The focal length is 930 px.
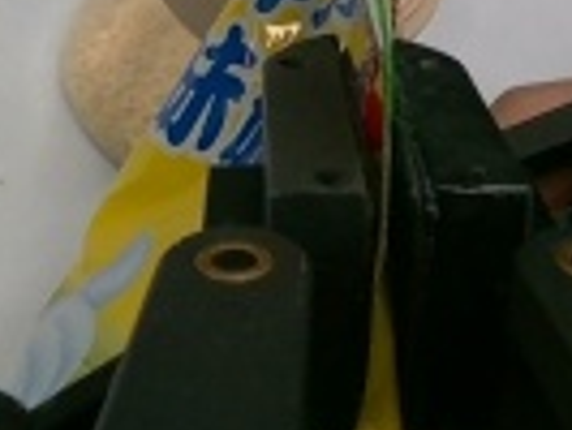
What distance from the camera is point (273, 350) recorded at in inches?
2.58

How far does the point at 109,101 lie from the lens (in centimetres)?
27.9

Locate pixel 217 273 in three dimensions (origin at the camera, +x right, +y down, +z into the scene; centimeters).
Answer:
(-0.5, 0.4, 7.4)

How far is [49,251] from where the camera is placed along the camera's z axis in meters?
0.261

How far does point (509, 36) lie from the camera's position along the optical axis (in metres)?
0.372

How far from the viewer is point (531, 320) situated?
0.235ft

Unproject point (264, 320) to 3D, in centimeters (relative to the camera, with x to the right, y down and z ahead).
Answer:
(-0.2, 0.7, 6.8)

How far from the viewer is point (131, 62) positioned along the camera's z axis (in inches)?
11.24

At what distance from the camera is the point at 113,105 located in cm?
27.9

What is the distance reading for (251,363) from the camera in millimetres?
64

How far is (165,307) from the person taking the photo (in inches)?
2.74

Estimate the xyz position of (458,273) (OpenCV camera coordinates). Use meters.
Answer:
(0.015, 0.005, 0.082)
